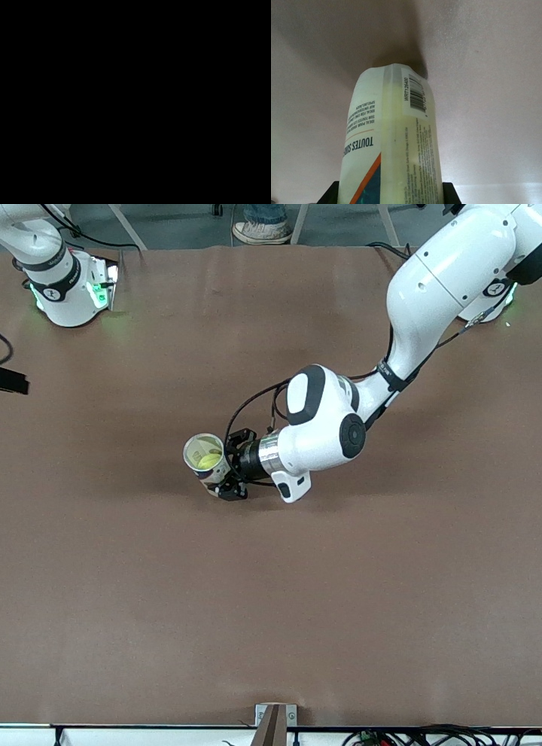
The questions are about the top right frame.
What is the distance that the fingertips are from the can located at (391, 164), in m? It's 0.064 m.
